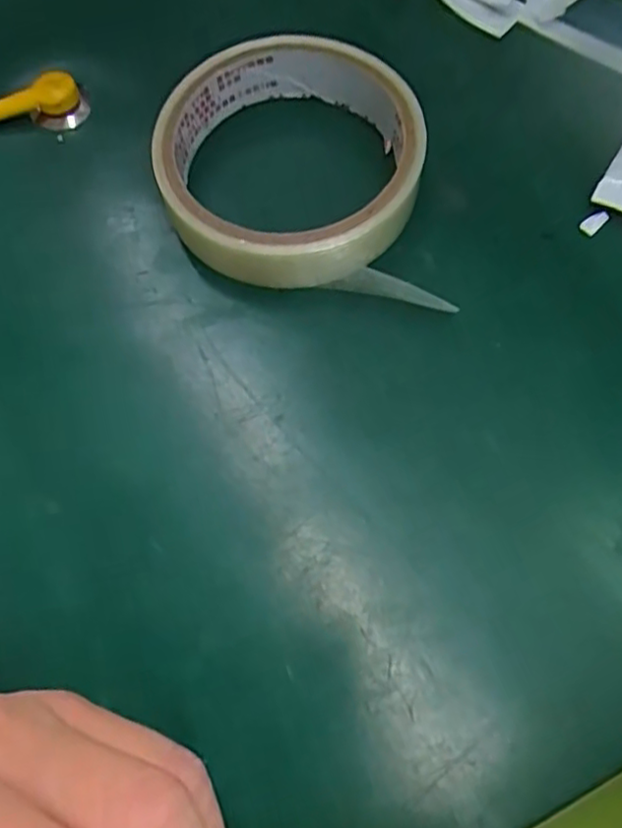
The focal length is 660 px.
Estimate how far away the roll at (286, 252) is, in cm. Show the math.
Endpoints: (151, 161), (424, 161)
Real span ≈ 9.4 cm
Span in pixels = 424 - 151 = 273 px
Depth = focal length × real span / span in pixels = 660 × 9.4 / 273 = 22.7 cm
